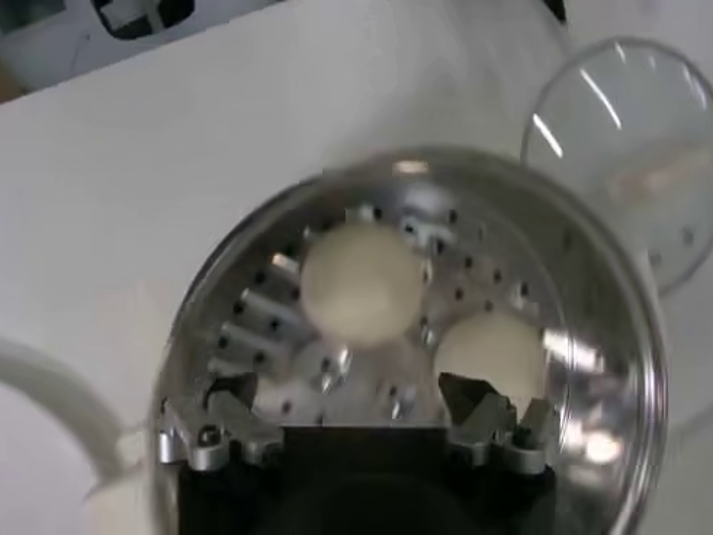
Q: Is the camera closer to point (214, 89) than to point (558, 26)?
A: yes
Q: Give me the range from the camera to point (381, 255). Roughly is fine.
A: Roughly 30 centimetres.
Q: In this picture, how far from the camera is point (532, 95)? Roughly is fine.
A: 51 centimetres, roughly.
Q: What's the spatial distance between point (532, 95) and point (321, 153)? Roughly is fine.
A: Estimated: 24 centimetres.
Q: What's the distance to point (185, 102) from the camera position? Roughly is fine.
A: Estimated at 41 centimetres.
